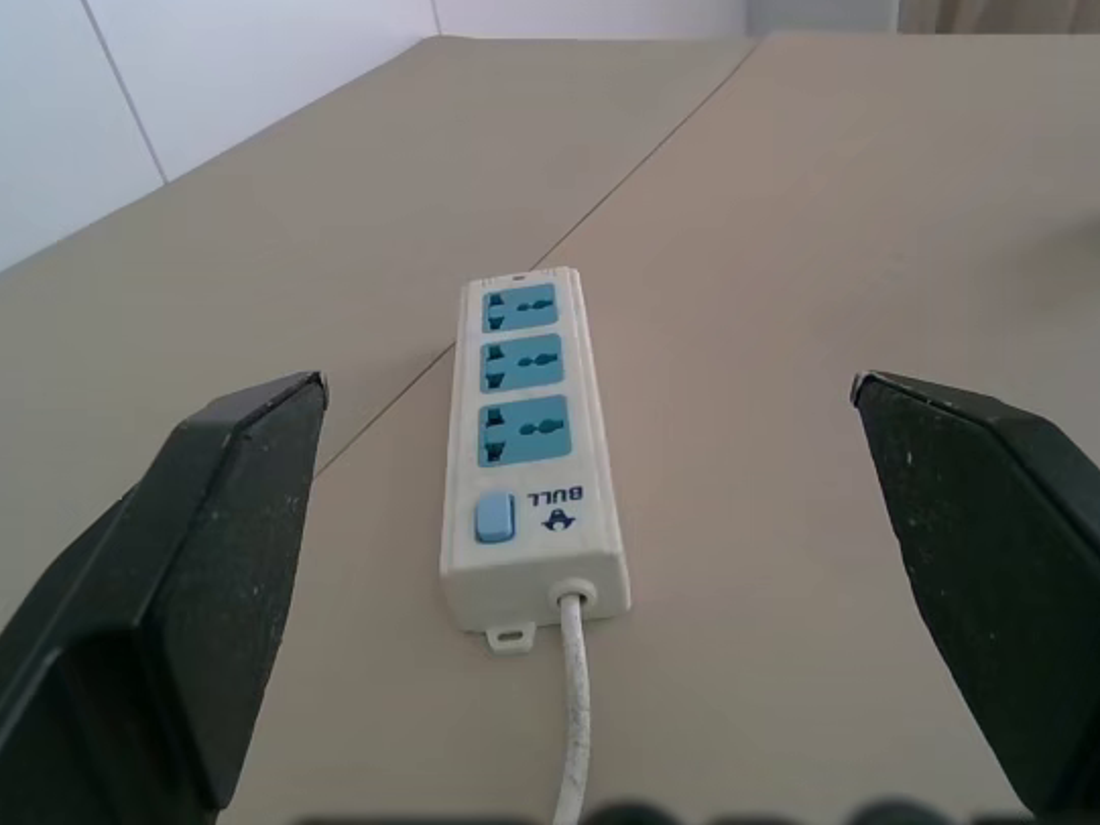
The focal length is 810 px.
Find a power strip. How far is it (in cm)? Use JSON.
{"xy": [533, 531], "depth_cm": 24.2}
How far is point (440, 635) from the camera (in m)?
0.265
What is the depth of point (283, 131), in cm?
73.8
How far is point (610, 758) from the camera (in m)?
0.222
